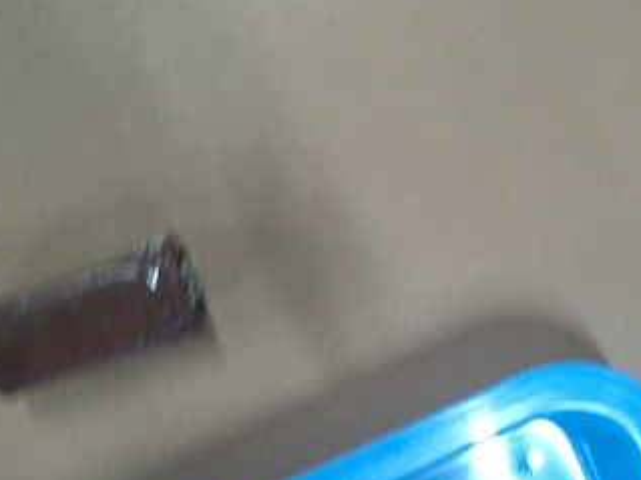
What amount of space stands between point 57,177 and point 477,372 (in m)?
0.141

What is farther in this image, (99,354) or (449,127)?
(449,127)

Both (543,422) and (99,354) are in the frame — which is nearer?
(99,354)

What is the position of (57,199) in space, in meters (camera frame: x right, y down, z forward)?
(-0.078, -0.011, 0.236)

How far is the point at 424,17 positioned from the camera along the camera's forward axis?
0.238 m

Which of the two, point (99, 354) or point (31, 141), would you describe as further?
point (31, 141)

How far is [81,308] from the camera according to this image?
0.211 meters

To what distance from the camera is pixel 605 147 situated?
0.241 m

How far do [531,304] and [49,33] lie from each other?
0.542ft

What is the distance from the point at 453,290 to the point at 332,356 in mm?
43

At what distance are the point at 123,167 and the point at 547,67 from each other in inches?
5.14

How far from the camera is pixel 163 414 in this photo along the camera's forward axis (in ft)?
0.787

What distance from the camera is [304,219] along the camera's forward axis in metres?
0.239

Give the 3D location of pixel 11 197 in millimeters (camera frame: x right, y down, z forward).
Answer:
(-92, -12, 236)

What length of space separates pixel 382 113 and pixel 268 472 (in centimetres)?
11.7

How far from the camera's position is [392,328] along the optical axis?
0.241m

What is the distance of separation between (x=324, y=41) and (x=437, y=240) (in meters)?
0.068

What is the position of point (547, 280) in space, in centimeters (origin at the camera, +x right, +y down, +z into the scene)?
(7.1, 1.3, 24.2)

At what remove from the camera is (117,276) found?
212mm

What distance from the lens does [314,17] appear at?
237 millimetres

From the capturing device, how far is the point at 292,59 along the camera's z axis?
237 mm
